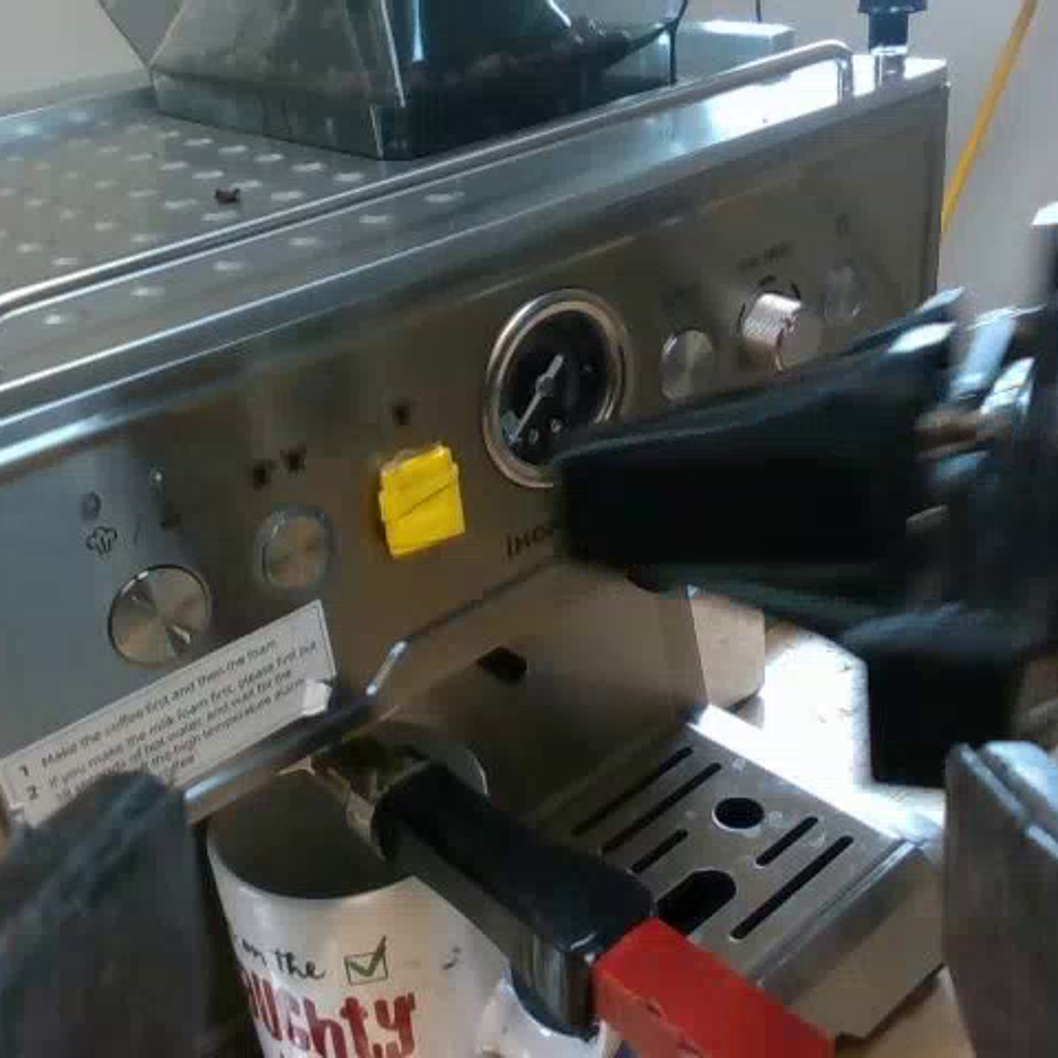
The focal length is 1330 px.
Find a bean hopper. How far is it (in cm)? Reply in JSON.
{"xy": [364, 56], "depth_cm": 33.1}
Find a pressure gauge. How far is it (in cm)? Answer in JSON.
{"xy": [541, 397], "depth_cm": 30.1}
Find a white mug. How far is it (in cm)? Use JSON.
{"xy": [331, 981], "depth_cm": 36.4}
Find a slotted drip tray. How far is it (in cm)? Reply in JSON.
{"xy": [739, 825], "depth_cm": 51.4}
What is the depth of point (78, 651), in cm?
23.7
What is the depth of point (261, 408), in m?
0.249
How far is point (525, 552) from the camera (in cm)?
31.1
